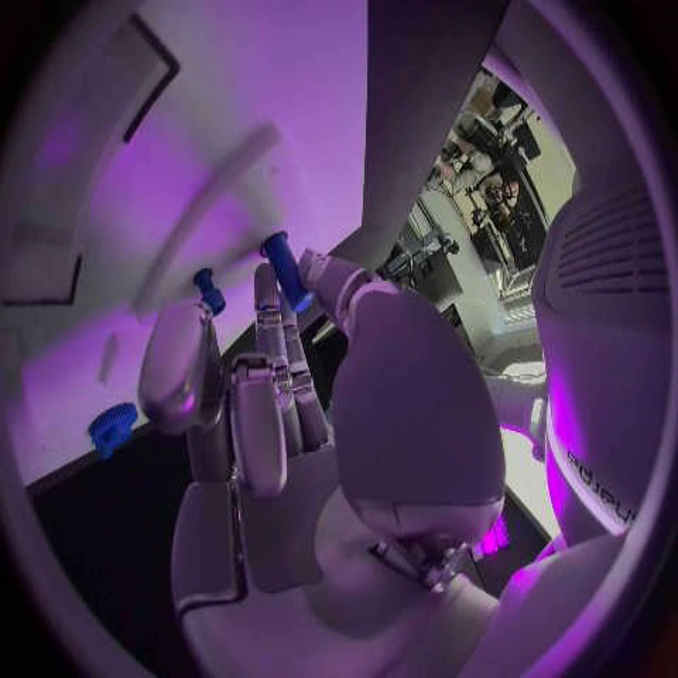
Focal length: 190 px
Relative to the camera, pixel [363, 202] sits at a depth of 173 mm.
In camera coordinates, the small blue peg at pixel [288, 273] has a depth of 112 mm.
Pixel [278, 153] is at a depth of 72 mm.
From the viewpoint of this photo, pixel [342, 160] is 103 mm away.
